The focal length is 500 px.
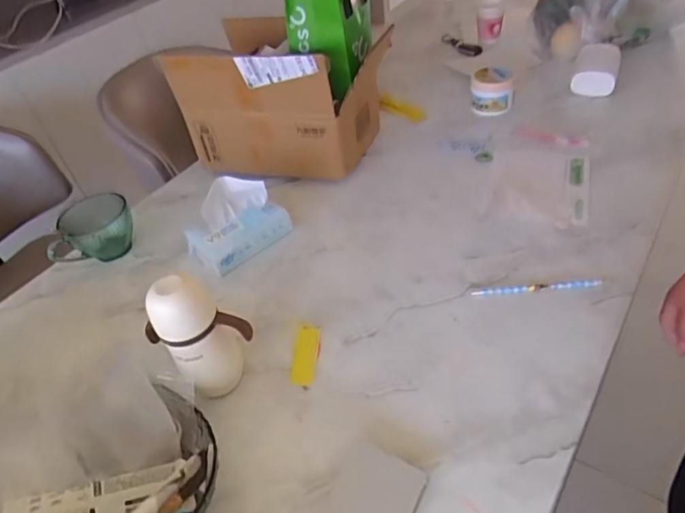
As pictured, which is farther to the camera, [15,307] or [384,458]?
[15,307]

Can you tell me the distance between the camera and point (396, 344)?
623 millimetres

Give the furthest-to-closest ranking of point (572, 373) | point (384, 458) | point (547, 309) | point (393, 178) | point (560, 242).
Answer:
point (393, 178) → point (560, 242) → point (547, 309) → point (572, 373) → point (384, 458)

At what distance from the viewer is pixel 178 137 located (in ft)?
4.118

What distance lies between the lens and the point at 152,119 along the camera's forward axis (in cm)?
120.8

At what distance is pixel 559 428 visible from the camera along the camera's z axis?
0.519 m

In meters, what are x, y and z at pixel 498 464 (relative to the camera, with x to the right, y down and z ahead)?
(0.156, 0.207, 0.500)

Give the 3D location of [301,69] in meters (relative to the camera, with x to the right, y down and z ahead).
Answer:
(-0.061, -0.277, 0.742)

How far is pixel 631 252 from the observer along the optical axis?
664 mm

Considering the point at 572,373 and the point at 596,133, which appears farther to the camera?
the point at 596,133

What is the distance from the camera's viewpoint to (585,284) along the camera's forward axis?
0.638 metres

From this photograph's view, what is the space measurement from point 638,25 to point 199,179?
3.047 ft

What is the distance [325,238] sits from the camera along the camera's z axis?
2.564 ft

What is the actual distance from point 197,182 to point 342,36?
0.394 meters

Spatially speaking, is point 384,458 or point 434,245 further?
point 434,245

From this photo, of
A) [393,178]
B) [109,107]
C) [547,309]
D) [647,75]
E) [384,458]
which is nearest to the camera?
[384,458]

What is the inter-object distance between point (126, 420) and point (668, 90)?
1051 millimetres

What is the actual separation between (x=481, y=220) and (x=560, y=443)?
0.358m

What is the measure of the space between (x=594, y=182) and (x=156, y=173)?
882mm

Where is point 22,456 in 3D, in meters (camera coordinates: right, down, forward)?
(-0.304, 0.190, 0.475)

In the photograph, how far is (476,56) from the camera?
3.961 feet

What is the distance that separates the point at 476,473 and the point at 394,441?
0.285ft

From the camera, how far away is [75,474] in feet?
1.534
